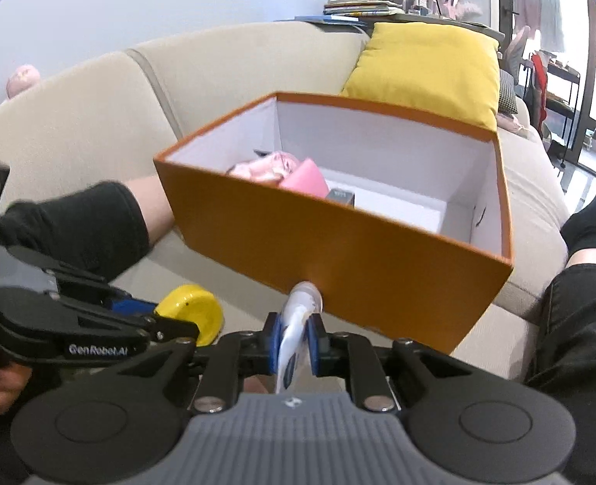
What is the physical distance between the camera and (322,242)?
188mm

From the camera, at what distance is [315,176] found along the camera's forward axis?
30.6cm

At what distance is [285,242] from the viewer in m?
0.210

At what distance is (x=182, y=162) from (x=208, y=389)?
0.273m

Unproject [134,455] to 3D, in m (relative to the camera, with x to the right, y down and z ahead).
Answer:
(-0.030, 0.039, 0.036)

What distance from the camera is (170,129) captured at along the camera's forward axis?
422 millimetres

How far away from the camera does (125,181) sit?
335 millimetres

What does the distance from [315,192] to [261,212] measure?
0.371 feet

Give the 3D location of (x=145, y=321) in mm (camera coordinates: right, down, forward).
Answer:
(-94, 48, 157)

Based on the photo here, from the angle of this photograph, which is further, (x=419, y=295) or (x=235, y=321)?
(x=235, y=321)

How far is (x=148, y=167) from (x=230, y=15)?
0.604 m

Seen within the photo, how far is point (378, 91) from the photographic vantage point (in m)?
0.667

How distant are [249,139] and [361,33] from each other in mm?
834

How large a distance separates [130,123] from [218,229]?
282mm

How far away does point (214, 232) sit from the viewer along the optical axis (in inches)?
10.30

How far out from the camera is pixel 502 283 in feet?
0.426

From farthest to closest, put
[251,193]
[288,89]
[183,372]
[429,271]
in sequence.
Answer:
[288,89]
[251,193]
[429,271]
[183,372]

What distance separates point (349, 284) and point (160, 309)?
0.140m

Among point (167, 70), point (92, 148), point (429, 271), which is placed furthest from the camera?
point (167, 70)

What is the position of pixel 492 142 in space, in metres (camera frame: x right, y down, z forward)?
(0.212, -0.111, 0.250)

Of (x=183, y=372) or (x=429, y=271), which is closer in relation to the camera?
(x=183, y=372)

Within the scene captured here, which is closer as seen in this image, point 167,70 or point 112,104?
point 112,104

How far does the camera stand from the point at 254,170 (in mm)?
274
